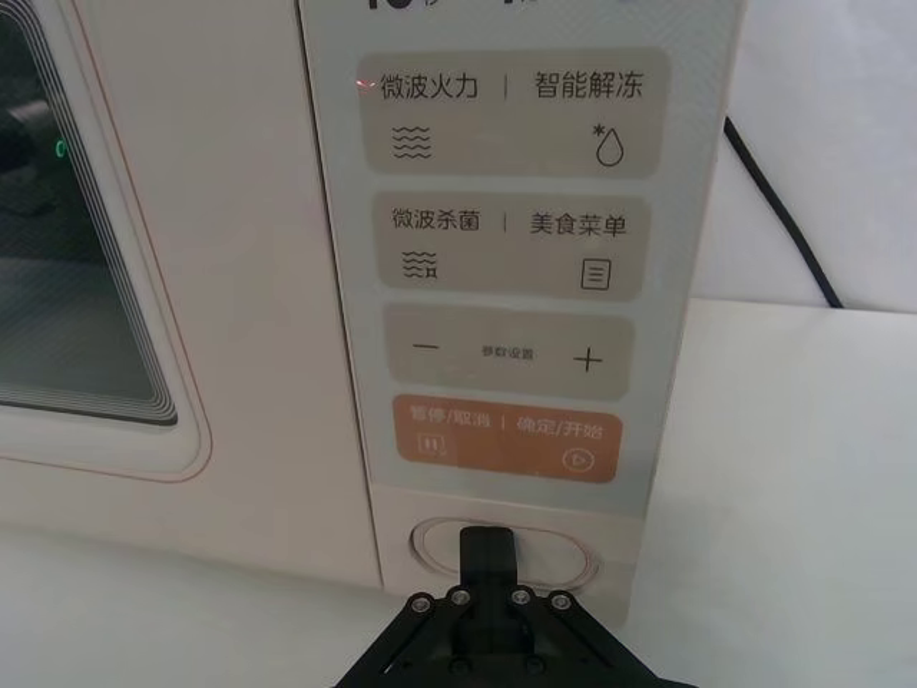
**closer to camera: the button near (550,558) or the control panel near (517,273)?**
The control panel.

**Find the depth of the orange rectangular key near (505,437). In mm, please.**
~150 mm.

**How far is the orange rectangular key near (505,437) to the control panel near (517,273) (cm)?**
~4.7 cm.

